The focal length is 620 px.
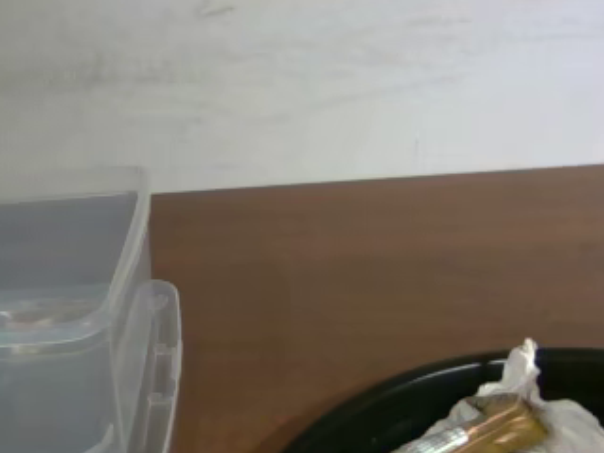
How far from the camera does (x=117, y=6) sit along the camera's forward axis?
0.542 meters

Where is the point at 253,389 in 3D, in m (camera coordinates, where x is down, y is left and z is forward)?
(0.097, 0.029, 0.359)

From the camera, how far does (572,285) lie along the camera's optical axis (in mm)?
457

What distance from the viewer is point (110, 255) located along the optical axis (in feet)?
1.417

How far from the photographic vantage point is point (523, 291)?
17.71 inches

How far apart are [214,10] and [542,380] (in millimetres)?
401

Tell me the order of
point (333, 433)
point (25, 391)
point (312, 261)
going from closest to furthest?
point (25, 391) < point (333, 433) < point (312, 261)

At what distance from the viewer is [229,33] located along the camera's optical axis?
563mm

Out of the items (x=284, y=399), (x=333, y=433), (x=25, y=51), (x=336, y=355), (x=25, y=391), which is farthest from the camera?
(x=25, y=51)

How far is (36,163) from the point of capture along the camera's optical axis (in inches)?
23.35

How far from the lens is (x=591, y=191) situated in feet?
1.946

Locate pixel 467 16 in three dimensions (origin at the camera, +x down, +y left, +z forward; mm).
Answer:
(-183, -141, 580)

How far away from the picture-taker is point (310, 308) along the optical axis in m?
0.435

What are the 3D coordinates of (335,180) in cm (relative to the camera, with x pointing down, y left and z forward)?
(-4.5, -3.0, 63.4)

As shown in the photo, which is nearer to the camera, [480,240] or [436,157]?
[480,240]

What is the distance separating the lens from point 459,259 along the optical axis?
1.613 feet

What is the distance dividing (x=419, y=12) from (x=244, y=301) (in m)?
0.309

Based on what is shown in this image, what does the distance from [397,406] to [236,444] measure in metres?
0.087

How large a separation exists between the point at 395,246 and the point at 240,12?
248 mm

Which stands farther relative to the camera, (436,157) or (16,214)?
(436,157)

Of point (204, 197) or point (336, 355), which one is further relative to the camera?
point (204, 197)

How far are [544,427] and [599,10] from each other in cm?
42.9

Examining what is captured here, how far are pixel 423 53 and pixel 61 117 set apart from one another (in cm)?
34.3
